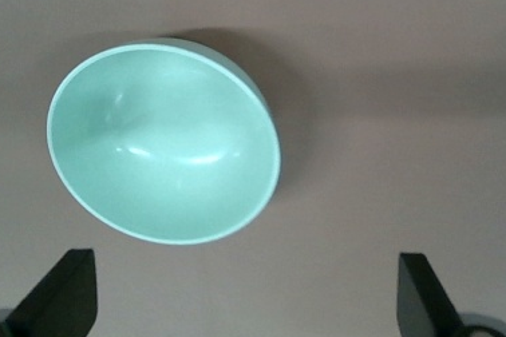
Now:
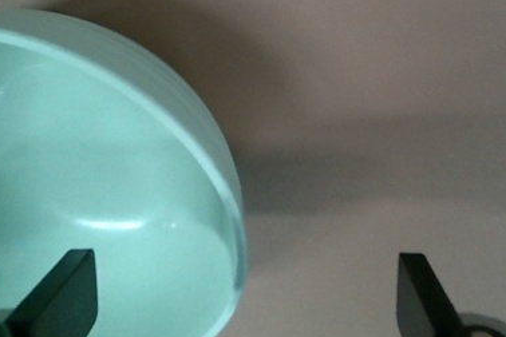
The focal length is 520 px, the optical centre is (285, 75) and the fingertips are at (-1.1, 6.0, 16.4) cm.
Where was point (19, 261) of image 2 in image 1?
[146, 178]
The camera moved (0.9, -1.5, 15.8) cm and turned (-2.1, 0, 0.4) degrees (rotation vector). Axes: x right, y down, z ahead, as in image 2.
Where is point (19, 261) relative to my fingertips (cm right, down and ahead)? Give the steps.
Match in image 1: (146, 178)
Lens distortion: small
With the camera's turn undone = (146, 178) rotated by (2.1, 0, -0.4) degrees = (148, 159)
Parallax in x = 148 - 19 = 129 px
Pixels from centre = 148 - 285 = -137 px
Depth = (focal length * move right - pixels from centre * move ahead) / parallax = (520 * 0.9 - (-137) * 15.8) / 129 = (468 - (-2164.6)) / 129 = 2632.6 / 129 = 20.4 cm
Right of the camera ≈ -10.6 cm
Down from the camera ≈ 7.4 cm
From the fingertips = (right, down, depth) - fingertips = (-10.6, 7.4, 20.4) - (-1.1, 6.0, 16.4) = (-9.5, 1.4, 4.0) cm
Is that point where the fingertips would close? no
